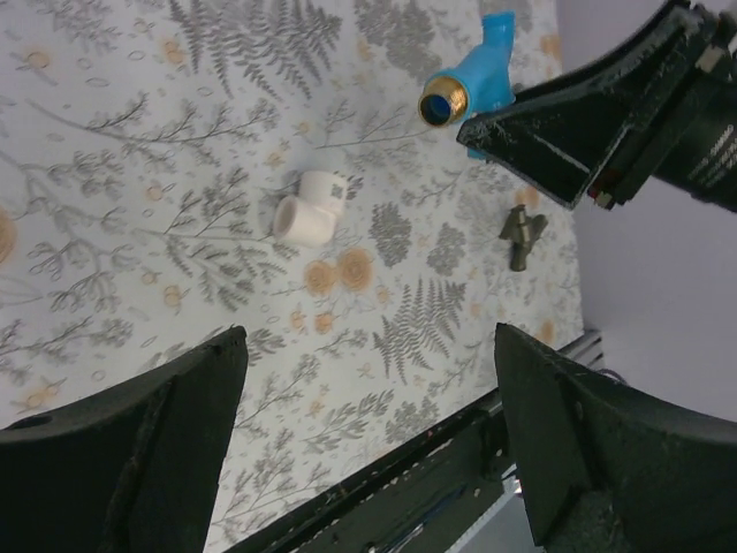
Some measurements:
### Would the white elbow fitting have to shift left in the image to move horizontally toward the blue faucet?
no

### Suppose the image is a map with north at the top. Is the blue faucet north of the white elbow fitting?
yes

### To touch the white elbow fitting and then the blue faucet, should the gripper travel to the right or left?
right

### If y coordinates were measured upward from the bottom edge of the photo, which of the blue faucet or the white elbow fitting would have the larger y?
the blue faucet

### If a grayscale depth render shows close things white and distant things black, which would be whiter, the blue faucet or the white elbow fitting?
the blue faucet

